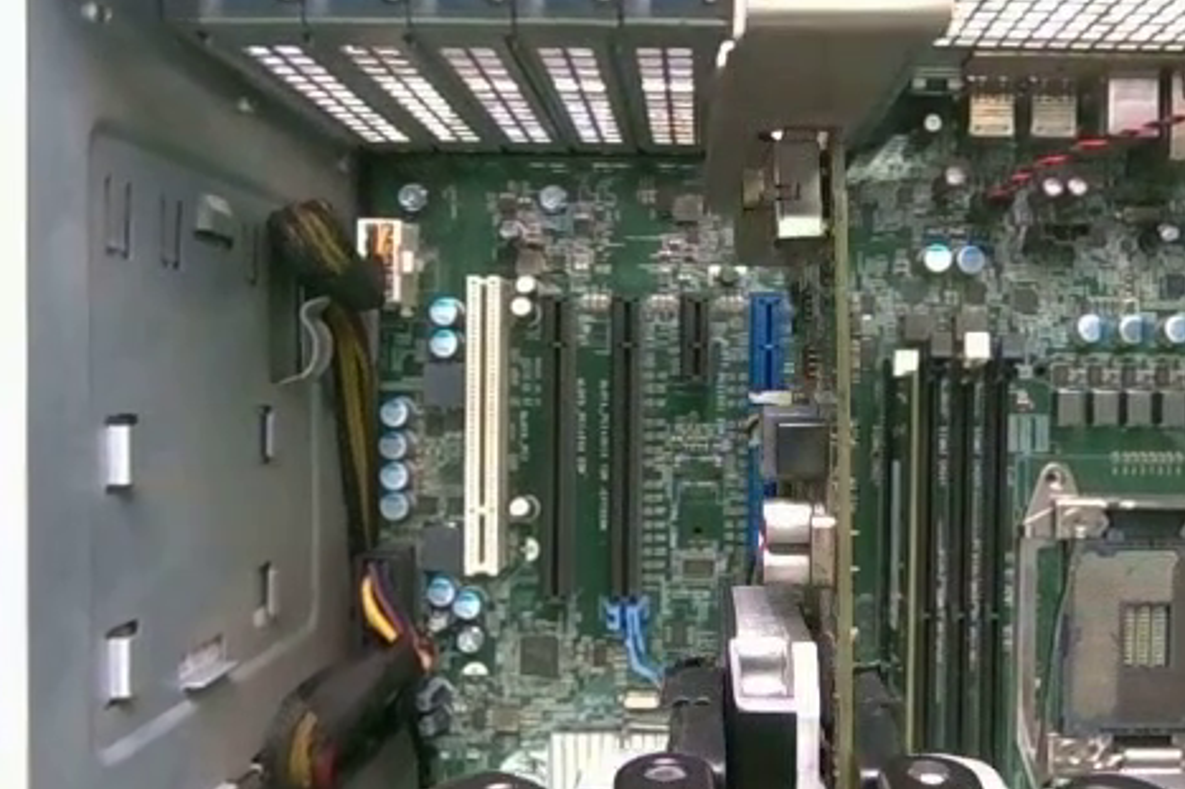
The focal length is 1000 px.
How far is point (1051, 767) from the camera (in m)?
0.298
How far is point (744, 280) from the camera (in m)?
0.298
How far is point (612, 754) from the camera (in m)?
0.297
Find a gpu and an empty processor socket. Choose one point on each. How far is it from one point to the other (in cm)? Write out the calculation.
Gpu: pixel (780, 736), depth ≈ 12.5 cm
Empty processor socket: pixel (1150, 640), depth ≈ 29.9 cm
Offset in the image plane ≈ 12.7 cm
Depth offset = 29.9 - 12.5 = 17.4 cm
Total distance = sqrt(offset in the image plane^2 + depth offset^2) = sqrt(12.7^2 + 17.4^2) = 21.5 cm
